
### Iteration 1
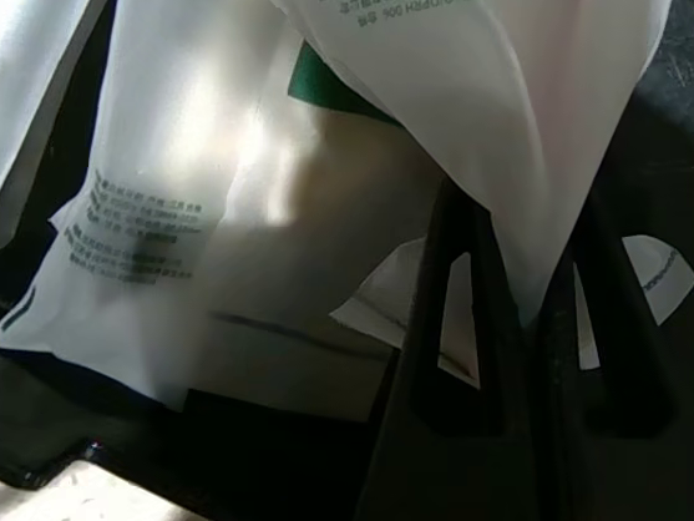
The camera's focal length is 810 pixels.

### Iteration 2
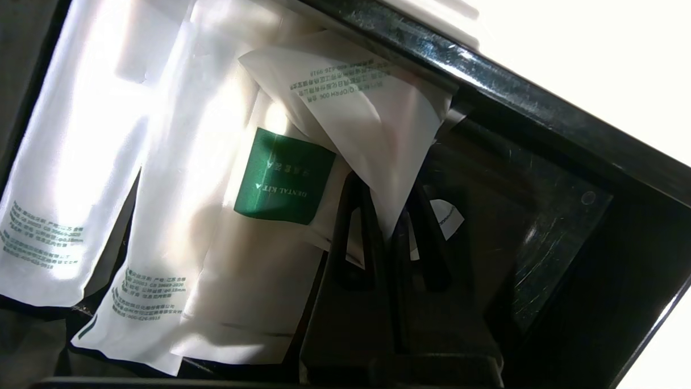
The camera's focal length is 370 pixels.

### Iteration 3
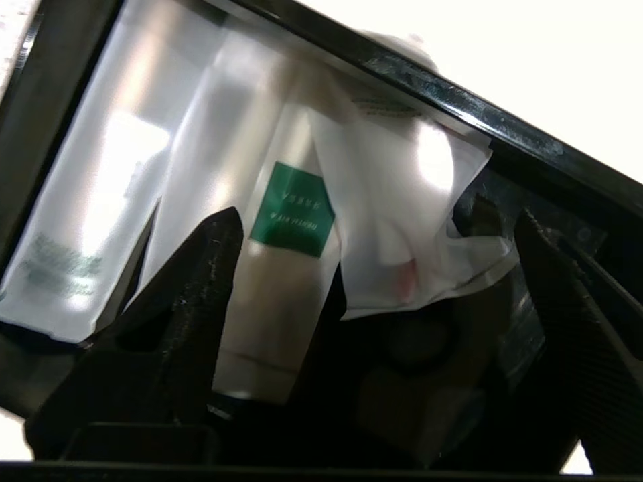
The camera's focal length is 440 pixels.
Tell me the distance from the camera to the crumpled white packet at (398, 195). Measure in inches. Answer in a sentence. The crumpled white packet at (398, 195) sits about 5 in away.
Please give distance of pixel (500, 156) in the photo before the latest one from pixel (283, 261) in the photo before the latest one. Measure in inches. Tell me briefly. approx 3 in
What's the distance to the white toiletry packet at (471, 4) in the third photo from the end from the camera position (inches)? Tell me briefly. Approximately 4 in.
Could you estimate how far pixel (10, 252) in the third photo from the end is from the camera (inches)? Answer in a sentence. It's about 7 in away.
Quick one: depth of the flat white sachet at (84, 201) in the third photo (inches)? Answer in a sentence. The flat white sachet at (84, 201) in the third photo sits about 6 in away.
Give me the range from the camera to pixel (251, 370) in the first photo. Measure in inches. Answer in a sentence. I'd estimate 6 in.
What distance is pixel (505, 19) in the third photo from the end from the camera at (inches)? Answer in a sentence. It's roughly 4 in from the lens.
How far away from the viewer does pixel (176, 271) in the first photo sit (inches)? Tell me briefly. 6 in, roughly.
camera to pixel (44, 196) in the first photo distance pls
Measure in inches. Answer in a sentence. It's roughly 7 in from the lens.
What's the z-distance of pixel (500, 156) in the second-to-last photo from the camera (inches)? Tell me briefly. Somewhere near 5 in.
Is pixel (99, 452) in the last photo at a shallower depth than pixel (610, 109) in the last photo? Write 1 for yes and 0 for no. 1
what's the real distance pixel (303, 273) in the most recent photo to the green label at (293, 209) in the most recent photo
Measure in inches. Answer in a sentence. My estimate is 1 in.
